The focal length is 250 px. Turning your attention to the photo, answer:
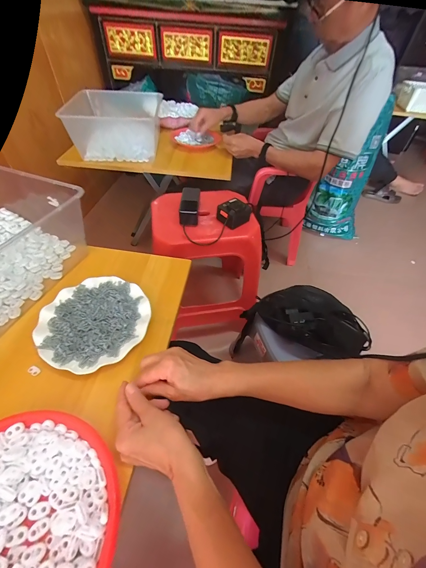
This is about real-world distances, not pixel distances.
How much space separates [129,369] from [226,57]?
152.8 centimetres

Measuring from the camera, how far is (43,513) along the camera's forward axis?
28.5cm

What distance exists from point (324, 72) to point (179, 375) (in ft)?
3.294

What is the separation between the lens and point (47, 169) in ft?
3.460

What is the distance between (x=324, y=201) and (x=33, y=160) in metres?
1.299

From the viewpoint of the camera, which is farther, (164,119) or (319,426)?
(164,119)

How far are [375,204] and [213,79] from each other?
119.8 cm

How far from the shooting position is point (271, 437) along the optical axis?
429 millimetres

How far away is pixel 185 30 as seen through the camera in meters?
1.147

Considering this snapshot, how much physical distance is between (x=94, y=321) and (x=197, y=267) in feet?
2.384

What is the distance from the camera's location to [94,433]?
32.7 cm

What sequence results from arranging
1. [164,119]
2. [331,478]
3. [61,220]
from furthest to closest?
[164,119], [61,220], [331,478]

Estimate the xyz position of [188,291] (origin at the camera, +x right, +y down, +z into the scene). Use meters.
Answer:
(-0.108, 0.035, 1.106)

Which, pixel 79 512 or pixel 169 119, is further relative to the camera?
pixel 169 119

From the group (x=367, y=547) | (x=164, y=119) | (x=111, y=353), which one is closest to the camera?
(x=367, y=547)

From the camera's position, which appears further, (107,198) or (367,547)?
(107,198)

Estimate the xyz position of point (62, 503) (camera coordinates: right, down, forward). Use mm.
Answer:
(-171, 250, 286)

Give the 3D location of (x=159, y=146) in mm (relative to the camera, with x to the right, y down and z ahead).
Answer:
(-223, -570, 1040)

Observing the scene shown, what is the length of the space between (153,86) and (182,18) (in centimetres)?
31.0

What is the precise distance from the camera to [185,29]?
1142 millimetres

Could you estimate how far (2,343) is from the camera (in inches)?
16.93

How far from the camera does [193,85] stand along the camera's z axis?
1290mm

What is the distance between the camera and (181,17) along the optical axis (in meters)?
1.114
